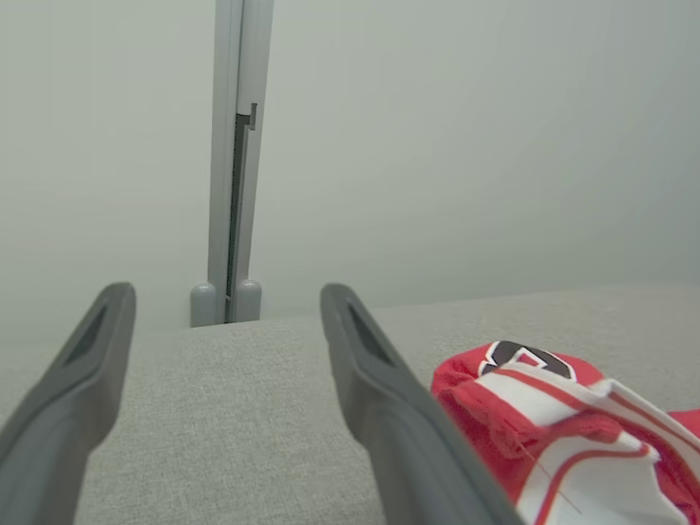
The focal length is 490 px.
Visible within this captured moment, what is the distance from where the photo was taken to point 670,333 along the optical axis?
20.69 inches

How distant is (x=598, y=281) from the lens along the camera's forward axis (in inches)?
41.74

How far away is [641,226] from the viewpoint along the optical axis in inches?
40.79

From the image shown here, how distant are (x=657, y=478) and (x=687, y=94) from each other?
914mm

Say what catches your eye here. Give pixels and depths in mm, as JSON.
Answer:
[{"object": "garment", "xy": [600, 459], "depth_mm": 206}]

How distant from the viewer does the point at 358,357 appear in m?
0.09

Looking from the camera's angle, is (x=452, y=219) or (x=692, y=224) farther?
(x=692, y=224)

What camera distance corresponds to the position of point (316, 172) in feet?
2.30

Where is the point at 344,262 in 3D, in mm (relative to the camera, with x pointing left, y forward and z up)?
(11, 794, -2)

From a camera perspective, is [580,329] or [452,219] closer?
[580,329]

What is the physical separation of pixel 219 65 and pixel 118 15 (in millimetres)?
128

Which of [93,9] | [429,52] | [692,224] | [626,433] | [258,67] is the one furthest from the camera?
[692,224]

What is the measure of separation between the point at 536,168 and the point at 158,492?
779 mm

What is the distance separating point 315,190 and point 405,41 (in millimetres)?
227

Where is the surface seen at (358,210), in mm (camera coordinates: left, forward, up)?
(-11, 760, 78)

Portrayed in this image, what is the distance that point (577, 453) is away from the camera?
208 millimetres

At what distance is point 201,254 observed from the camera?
678 millimetres

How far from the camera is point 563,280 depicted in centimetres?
101.8
